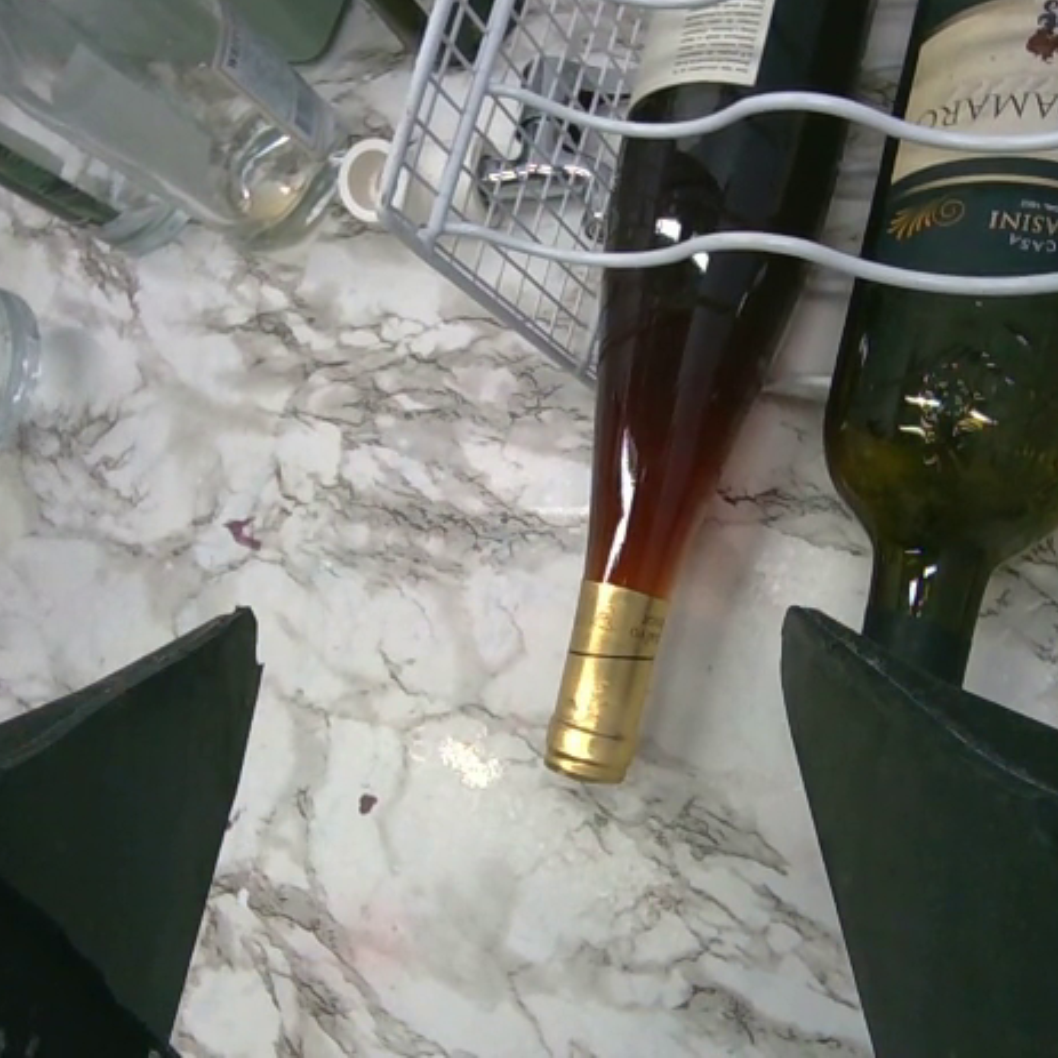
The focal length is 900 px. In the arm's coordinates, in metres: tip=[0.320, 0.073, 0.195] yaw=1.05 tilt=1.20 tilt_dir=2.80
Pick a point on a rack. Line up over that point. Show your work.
Rack: at (501, 165)
Going straight down, the gripper lands at: (766, 709)
Offset right in the picture ≈ -0.086 m
Offset up in the picture ≈ 0.227 m
Picture right, in the arm's axes = (cos(yaw), sin(yaw)) = (cos(1.05), sin(1.05)) = (0.498, 0.867)
Picture up, in the arm's axes = (-sin(yaw), cos(yaw)) = (-0.867, 0.498)
Move = offset right × picture right + offset up × picture up = -0.086 × (0.498, 0.867) + 0.227 × (-0.867, 0.498) = (-0.240, 0.038) m
Target = tip + move = (0.320, 0.073) + (-0.240, 0.038) = (0.080, 0.111) m
Distance to move = √((-0.240)² + 0.038²) = 0.243 m
Lined up to begin with (within 0.02 m)? 0.243 ≥ 0.02, so no
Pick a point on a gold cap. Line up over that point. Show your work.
Gold cap: at (618, 622)
Going straight down, the gripper lands at: (766, 709)
Offset right in the picture ≈ -0.034 m
Offset up in the picture ≈ 0.025 m
Picture right, in the arm's axes = (cos(yaw), sin(yaw)) = (cos(1.05), sin(1.05)) = (0.498, 0.867)
Picture up, in the arm's axes = (-sin(yaw), cos(yaw)) = (-0.867, 0.498)
Move = offset right × picture right + offset up × picture up = -0.034 × (0.498, 0.867) + 0.025 × (-0.867, 0.498) = (-0.039, -0.017) m
Target = tip + move = (0.320, 0.073) + (-0.039, -0.017) = (0.281, 0.056) m
Distance to move = √((-0.039)² + (-0.017)²) = 0.043 m
Lined up to begin with (within 0.02 m)? 0.043 ≥ 0.02, so no
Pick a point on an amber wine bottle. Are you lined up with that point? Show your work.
Amber wine bottle: at (693, 327)
Going straight down, the gripper lands at: (766, 709)
Offset right in the picture ≈ 0.002 m
Offset up in the picture ≈ 0.111 m
Picture right, in the arm's axes = (cos(yaw), sin(yaw)) = (cos(1.05), sin(1.05)) = (0.498, 0.867)
Picture up, in the arm's axes = (-sin(yaw), cos(yaw)) = (-0.867, 0.498)
Move = offset right × picture right + offset up × picture up = 0.002 × (0.498, 0.867) + 0.111 × (-0.867, 0.498) = (-0.095, 0.057) m
Target = tip + move = (0.320, 0.073) + (-0.095, 0.057) = (0.225, 0.130) m
Distance to move = √((-0.095)² + 0.057²) = 0.111 m
Lined up (within 0.02 m)? 0.111 ≥ 0.02, so no
